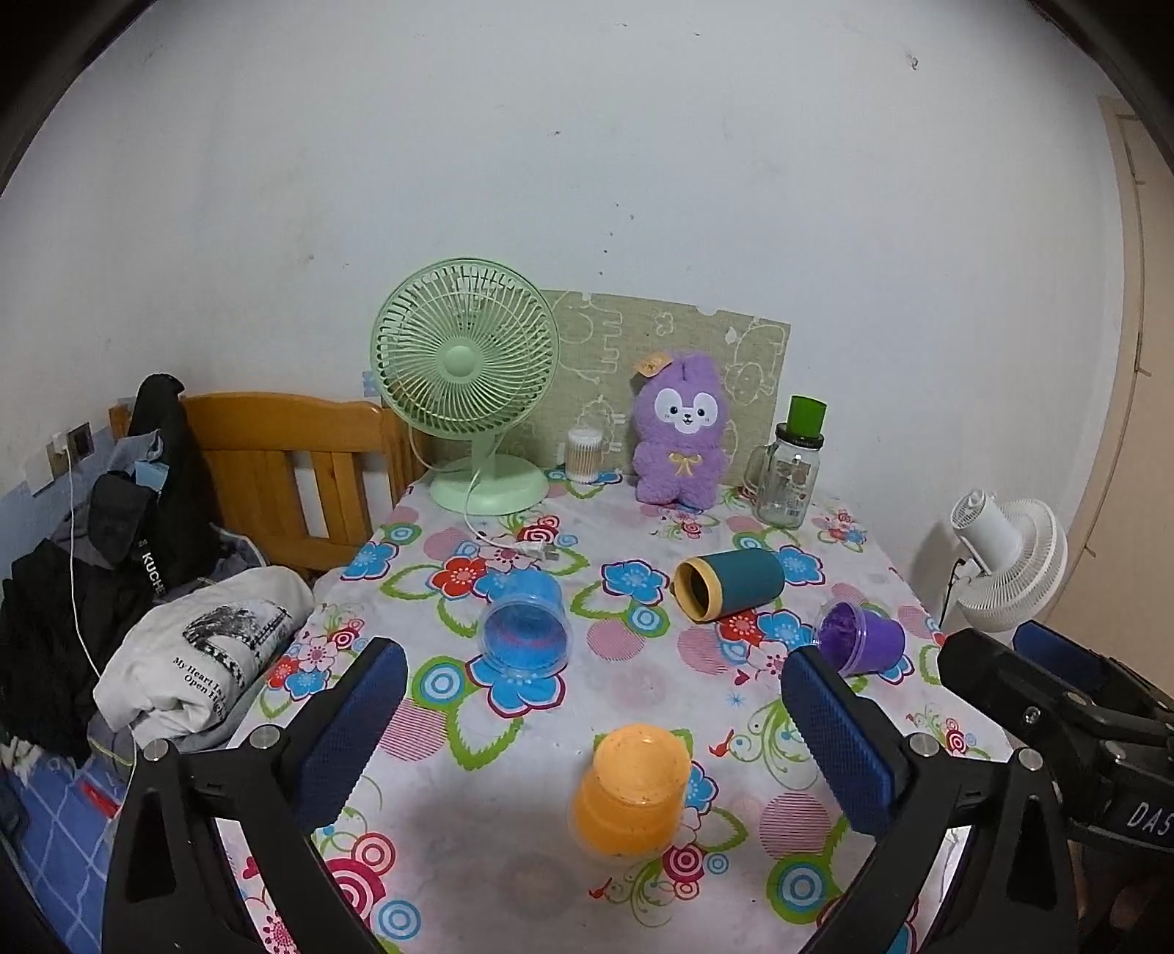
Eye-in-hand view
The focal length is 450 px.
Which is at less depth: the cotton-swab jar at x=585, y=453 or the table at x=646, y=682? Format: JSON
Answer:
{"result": "table"}
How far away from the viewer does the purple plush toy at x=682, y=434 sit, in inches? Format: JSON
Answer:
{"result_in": 23.9}
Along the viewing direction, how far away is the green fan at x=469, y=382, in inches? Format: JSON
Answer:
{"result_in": 18.2}
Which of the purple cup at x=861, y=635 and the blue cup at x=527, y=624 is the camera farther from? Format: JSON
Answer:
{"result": "blue cup"}
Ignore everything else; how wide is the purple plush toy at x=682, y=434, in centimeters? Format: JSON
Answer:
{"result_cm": 12.9}
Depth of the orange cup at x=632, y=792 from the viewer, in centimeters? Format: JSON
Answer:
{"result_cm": 19.6}
